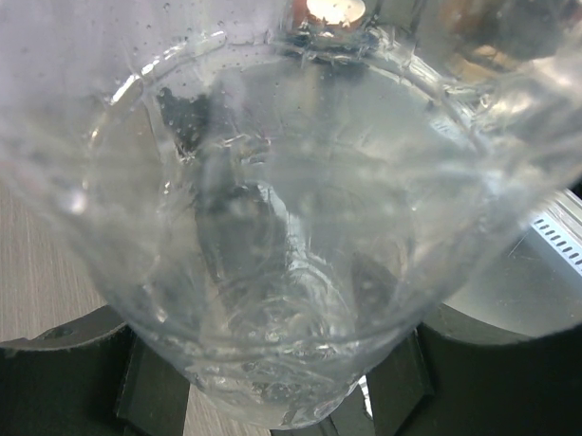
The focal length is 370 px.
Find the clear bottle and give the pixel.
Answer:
(267, 225)

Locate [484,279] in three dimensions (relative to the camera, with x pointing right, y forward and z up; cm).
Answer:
(26.0, 50.0, -8.2)

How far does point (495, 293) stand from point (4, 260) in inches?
24.41

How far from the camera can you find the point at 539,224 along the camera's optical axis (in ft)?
1.846

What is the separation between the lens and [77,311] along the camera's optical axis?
416 millimetres

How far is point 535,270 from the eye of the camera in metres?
0.515

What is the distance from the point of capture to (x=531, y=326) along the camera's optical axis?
1.510 ft

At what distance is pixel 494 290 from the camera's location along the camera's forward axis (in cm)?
48.9

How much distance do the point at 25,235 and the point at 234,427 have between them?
358 millimetres

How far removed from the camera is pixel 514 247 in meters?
0.530

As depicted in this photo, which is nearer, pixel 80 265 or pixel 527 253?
pixel 80 265

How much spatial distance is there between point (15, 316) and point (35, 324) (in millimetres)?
26

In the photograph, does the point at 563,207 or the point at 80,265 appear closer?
the point at 80,265

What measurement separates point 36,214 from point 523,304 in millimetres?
652

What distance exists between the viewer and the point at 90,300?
0.425 metres

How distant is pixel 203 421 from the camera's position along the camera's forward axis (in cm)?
36.0

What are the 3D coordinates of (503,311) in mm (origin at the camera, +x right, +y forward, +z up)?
(269, 471, -118)
